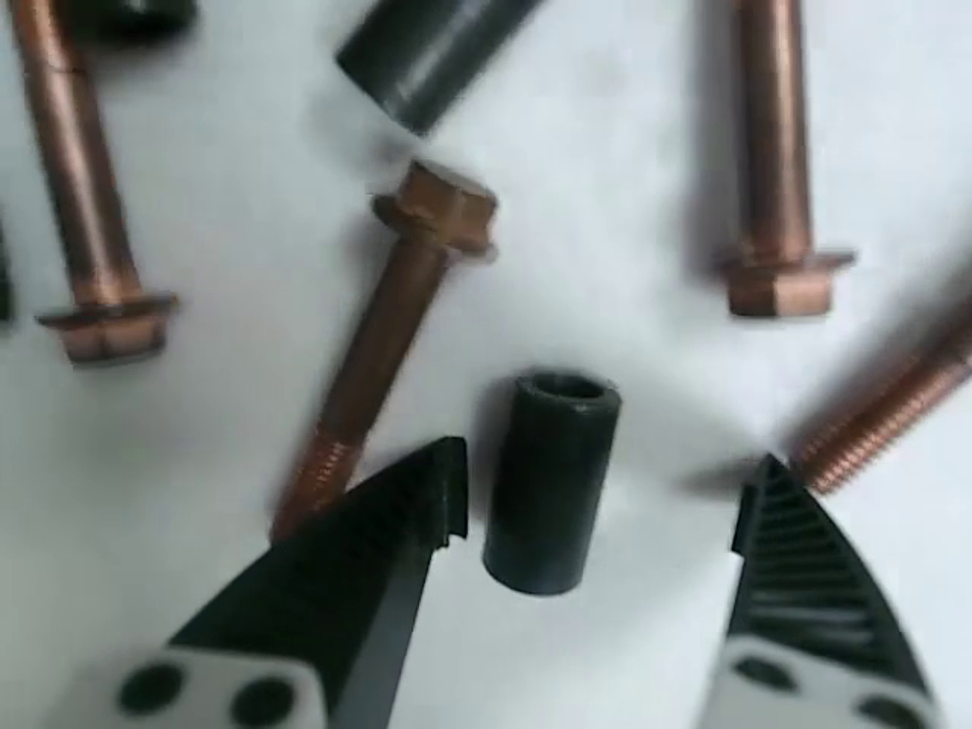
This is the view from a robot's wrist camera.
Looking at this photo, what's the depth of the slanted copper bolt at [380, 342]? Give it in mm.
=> 109
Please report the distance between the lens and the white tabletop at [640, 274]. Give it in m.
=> 0.111
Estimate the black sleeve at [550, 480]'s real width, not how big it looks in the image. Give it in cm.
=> 1.8
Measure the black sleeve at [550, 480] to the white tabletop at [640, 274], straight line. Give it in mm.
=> 36
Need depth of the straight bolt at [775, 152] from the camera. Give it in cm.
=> 9.7
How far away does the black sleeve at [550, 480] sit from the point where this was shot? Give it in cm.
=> 10.7
